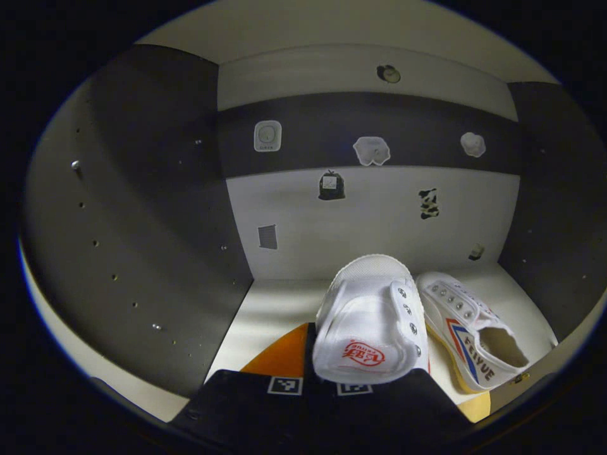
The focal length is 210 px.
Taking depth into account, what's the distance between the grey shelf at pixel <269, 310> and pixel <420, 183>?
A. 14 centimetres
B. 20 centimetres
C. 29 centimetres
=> C.
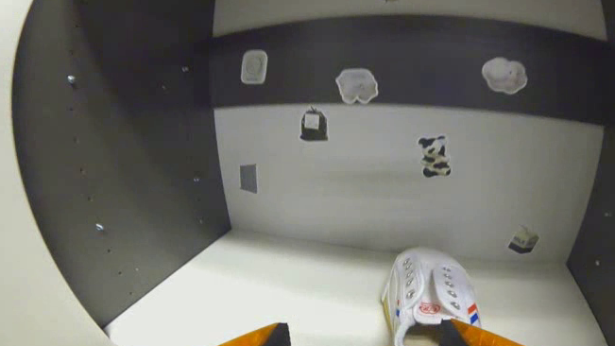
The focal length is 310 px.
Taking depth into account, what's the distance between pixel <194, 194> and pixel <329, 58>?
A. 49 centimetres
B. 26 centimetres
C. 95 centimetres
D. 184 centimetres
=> B.
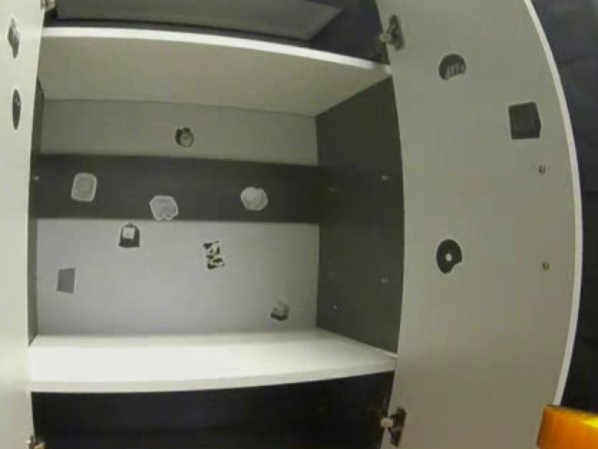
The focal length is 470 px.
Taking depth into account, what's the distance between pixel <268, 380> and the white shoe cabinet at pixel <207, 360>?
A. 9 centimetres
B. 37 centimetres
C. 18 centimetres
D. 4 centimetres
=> A.
